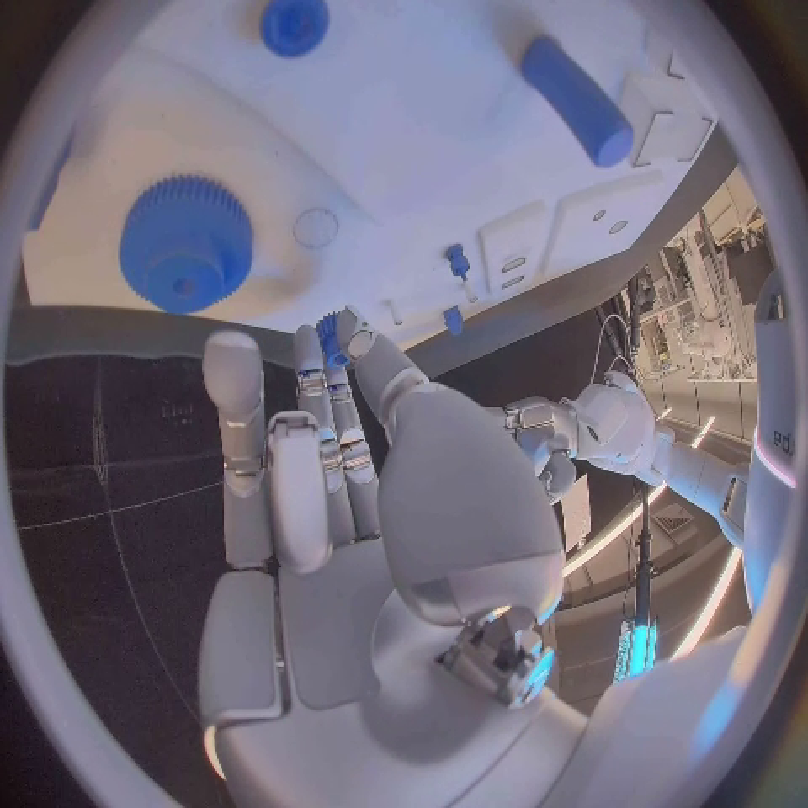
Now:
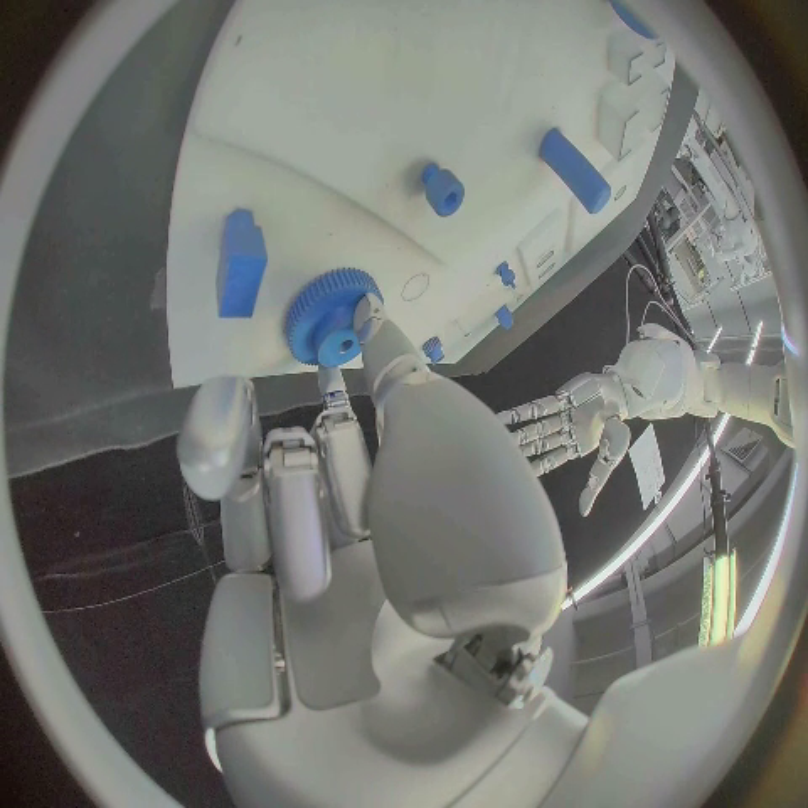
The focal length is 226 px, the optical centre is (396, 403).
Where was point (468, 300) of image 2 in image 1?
[404, 280]
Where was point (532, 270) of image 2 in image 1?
[495, 273]
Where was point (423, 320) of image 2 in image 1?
[334, 283]
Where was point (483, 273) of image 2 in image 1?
[429, 251]
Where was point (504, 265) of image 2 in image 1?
[457, 248]
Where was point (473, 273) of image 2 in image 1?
[411, 242]
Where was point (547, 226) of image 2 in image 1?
[523, 219]
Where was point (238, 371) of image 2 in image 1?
[91, 293]
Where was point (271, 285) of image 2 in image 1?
[105, 185]
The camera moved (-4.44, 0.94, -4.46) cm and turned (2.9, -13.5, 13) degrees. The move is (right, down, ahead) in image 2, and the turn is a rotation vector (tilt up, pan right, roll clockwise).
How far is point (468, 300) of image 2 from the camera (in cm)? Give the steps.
Match in image 1: (404, 280)
Lens distortion: too large to triangulate
Depth ≈ 22.0 cm
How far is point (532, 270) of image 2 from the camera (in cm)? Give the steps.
Match in image 1: (495, 273)
Lens distortion: too large to triangulate
Depth ≈ 21.2 cm
